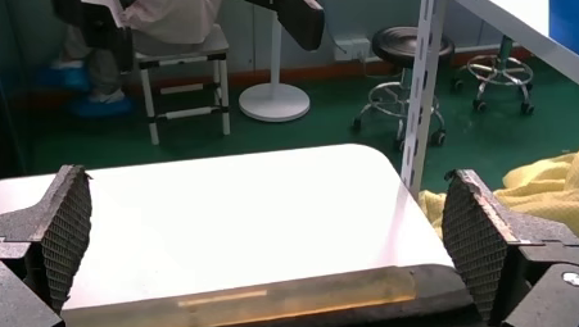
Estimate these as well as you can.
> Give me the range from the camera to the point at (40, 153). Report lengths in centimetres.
226.3 centimetres
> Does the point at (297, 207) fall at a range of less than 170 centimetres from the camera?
yep
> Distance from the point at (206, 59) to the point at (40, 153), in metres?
0.812 metres
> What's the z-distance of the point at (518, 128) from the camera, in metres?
2.544 metres
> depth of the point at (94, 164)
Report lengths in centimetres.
221.3 centimetres
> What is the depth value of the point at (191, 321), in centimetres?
53.1 centimetres
